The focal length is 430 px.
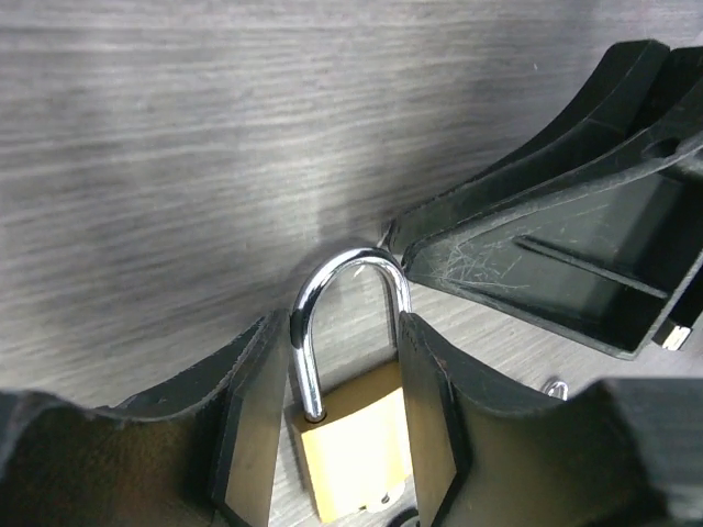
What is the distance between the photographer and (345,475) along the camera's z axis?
6.85 inches

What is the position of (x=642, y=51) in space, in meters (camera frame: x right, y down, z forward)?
(0.099, -0.073, 0.145)

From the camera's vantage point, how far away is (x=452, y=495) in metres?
0.077

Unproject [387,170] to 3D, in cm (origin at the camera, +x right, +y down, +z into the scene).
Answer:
(1.3, -3.6, 16.2)

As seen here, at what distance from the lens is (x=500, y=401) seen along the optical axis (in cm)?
7.1

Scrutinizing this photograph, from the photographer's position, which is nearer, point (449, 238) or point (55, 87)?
point (55, 87)

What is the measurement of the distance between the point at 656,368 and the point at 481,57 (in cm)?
34.6

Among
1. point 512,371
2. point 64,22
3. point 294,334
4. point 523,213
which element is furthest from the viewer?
point 512,371

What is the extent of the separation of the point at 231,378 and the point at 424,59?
0.431ft

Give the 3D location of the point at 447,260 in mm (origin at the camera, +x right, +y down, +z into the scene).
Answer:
(32, -2, 144)

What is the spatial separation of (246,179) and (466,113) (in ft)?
0.315

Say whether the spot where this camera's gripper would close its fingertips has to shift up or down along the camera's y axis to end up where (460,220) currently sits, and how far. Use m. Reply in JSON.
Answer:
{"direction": "up", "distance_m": 0.033}

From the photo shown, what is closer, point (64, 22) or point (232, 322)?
point (64, 22)

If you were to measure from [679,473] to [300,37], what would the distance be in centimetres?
13.7

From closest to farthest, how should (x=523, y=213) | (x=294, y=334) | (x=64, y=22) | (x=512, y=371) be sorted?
1. (x=64, y=22)
2. (x=523, y=213)
3. (x=294, y=334)
4. (x=512, y=371)

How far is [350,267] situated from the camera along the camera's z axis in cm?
16.5

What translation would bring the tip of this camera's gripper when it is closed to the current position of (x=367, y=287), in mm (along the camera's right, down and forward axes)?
(9, -10, 22)

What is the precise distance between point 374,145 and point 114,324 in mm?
103

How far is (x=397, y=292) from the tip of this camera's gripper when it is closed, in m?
0.034

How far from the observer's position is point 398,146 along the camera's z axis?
161 mm

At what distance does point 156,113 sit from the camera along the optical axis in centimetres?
11.6

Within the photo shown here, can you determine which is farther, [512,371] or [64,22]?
[512,371]

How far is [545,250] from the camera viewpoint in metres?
0.137

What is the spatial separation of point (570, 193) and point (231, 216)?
0.102 m

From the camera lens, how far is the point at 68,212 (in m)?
0.111

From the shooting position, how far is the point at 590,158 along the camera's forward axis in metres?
0.140

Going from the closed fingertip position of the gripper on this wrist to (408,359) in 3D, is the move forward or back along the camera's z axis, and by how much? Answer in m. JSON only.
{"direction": "back", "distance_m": 0.025}
